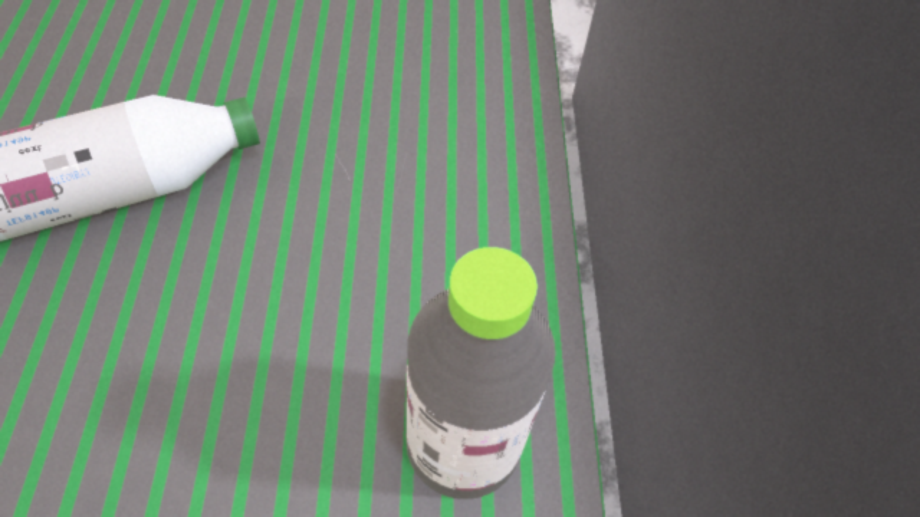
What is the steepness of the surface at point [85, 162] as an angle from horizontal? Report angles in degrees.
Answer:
44°
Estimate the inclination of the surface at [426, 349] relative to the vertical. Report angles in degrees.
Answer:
28°
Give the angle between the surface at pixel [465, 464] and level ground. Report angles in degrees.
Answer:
90°
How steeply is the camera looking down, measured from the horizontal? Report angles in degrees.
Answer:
55°
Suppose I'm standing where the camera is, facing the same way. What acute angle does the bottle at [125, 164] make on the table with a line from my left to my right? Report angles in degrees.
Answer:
25°
